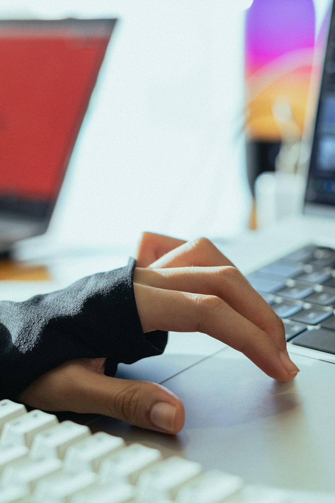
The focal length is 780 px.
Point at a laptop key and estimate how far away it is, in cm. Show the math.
Location: (282, 270)
Edge pixels: (259, 269), (303, 271)
Span in the image = sqrt((303 - 259)^2 + (271 - 269)^2) = 44 px
Physical span: about 2.0 cm
Distance = focal length * physical span / span in the image = 780 * 2.0 / 44 = 35.5 cm
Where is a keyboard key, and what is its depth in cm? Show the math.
Location: (128, 464)
Edge pixels: (99, 477), (158, 450)
Span in the image = sqrt((158 - 99)^2 + (477 - 450)^2) = 65 px
Physical span: about 1.6 cm
Distance = focal length * physical span / span in the image = 780 * 1.6 / 65 = 19.2 cm
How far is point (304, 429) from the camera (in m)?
0.229
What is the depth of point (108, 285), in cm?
25.3
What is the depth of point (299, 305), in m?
0.309
